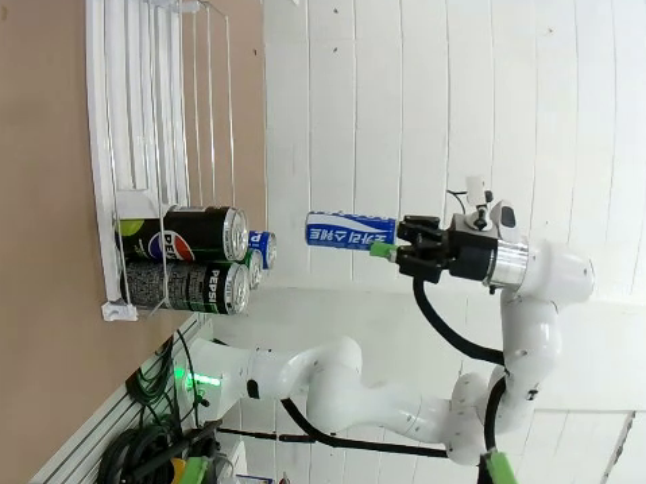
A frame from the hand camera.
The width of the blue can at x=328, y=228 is 5.1 centimeters.
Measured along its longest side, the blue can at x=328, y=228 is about 12.9 centimeters.
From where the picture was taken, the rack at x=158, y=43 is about 53.9 centimeters away.
